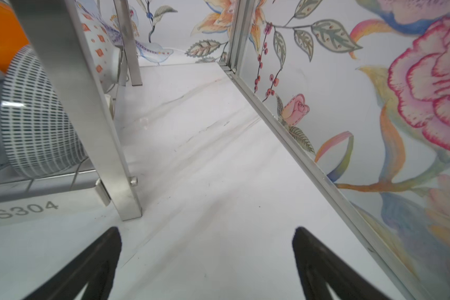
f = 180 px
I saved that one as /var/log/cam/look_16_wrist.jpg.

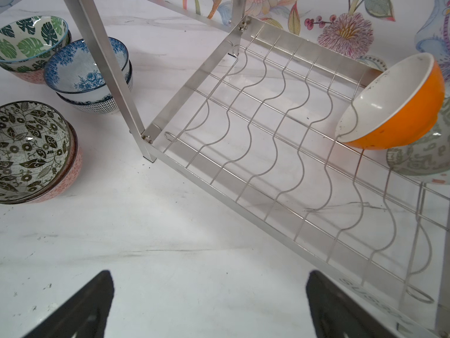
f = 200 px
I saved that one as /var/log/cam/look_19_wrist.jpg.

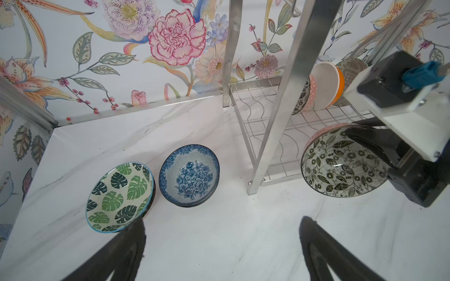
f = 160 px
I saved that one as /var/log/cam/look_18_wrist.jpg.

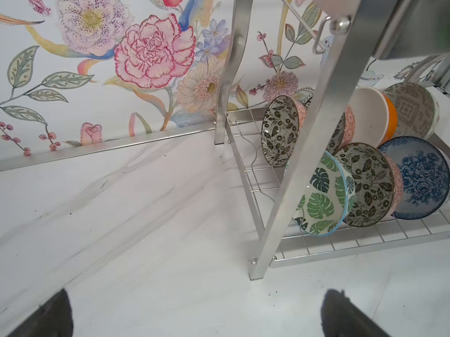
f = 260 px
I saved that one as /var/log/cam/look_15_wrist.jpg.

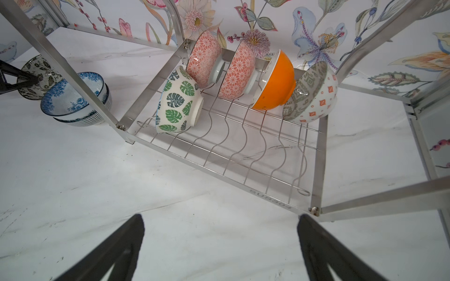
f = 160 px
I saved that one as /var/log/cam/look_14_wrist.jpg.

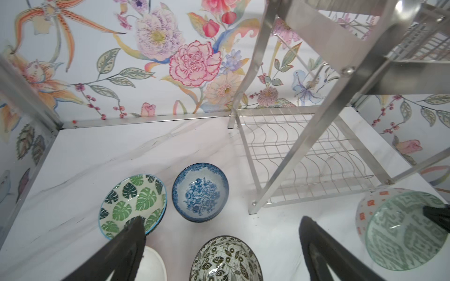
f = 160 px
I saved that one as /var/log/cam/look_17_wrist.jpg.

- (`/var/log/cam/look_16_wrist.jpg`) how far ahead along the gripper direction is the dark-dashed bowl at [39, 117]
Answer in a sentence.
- I'd say 6.3 centimeters.
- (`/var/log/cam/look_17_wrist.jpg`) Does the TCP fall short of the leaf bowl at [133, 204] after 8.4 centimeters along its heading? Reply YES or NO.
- YES
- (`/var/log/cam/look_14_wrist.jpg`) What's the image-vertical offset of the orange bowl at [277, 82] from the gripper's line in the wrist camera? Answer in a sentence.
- Moving 4.3 centimeters up aligns it.
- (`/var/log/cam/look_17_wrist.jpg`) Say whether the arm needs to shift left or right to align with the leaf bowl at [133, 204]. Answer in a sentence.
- That's left.
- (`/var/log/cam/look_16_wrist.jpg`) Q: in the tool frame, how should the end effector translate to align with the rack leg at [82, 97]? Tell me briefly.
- 6.6 centimeters to the left and 6.5 centimeters up.
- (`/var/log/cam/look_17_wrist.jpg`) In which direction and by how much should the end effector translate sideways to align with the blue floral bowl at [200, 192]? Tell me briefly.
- Best guess: 5.3 centimeters to the left.
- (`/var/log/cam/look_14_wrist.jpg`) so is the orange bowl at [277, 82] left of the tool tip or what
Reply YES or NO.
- NO
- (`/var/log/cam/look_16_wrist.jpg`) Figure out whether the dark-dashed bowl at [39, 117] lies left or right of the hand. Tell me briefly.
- My answer: left.
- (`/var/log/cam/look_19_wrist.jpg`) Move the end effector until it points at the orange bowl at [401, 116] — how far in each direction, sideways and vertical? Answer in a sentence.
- Jog 19.8 centimeters to the right and 4.3 centimeters up.
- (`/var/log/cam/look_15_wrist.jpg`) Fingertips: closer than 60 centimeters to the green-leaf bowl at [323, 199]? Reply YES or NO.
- YES
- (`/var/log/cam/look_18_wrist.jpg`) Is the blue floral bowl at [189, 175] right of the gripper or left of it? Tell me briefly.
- Left, I think.
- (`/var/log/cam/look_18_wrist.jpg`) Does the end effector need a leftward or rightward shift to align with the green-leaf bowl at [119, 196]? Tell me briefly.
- Left, I think.
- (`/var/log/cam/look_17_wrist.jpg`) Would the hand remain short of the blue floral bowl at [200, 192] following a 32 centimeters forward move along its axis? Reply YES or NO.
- NO
